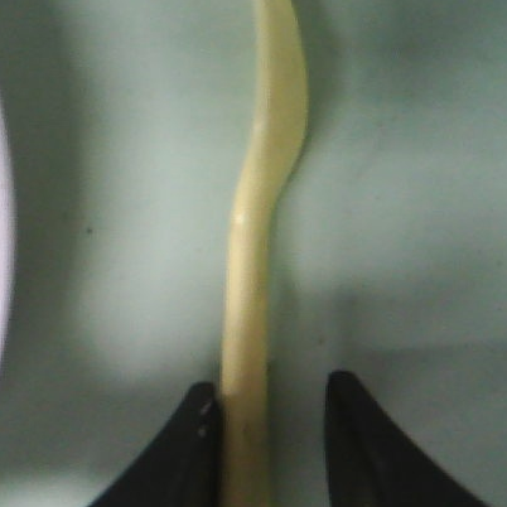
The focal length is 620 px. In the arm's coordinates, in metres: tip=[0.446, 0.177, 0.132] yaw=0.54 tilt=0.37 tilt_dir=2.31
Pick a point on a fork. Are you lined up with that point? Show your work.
Fork: at (250, 283)
Where the gripper would land: (284, 422)
Gap right in the picture ≈ -0.005 m
Gap up in the picture ≈ 0.027 m
Picture right, in the arm's axes = (cos(yaw), sin(yaw)) = (cos(0.54), sin(0.54)) = (0.858, 0.514)
Picture up, in the arm's axes = (-sin(yaw), cos(yaw)) = (-0.514, 0.858)
Move = gap right × picture right + gap up × picture up = -0.005 × (0.858, 0.514) + 0.027 × (-0.514, 0.858) = (-0.018, 0.021) m
New position = tip + move = (0.446, 0.177) + (-0.018, 0.021) = (0.428, 0.198) m
Distance to move = √((-0.018)² + 0.021²) = 0.028 m
Lined up (within 0.02 m)? 0.028 ≥ 0.02, so no
